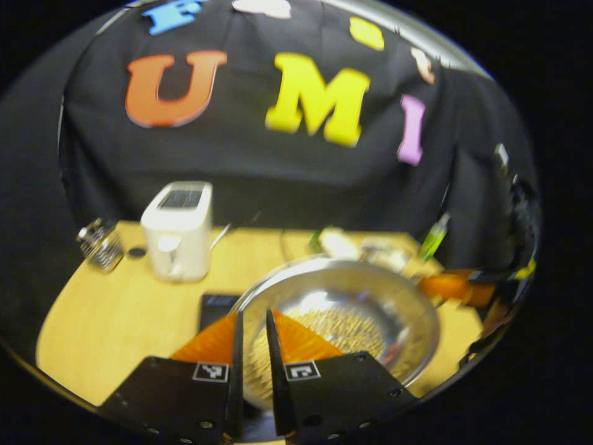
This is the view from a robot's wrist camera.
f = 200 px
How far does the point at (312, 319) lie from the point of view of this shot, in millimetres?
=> around 219 mm
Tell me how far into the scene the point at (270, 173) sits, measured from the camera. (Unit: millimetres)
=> around 591 mm
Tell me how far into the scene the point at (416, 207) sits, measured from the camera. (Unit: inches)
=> around 33.9 in
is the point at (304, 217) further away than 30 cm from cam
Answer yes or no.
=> yes
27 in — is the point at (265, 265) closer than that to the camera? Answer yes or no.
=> yes
